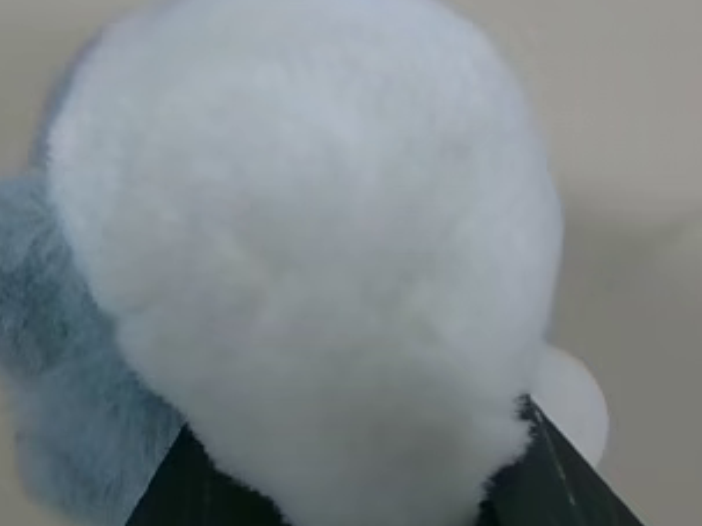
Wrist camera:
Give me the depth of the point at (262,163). approximately 2.5 inches
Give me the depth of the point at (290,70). approximately 2.6 inches
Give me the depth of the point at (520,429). approximately 2.8 inches
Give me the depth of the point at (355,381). approximately 2.5 inches
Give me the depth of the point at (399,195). approximately 2.5 inches
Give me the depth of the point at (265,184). approximately 2.5 inches
